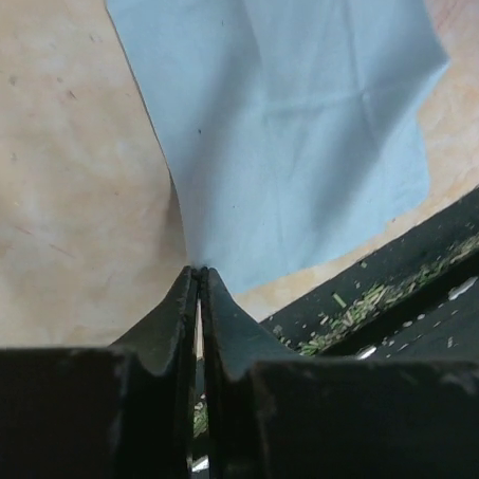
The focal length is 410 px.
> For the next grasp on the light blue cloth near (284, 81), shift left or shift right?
right
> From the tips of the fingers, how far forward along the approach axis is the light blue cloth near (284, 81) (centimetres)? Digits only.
7.4
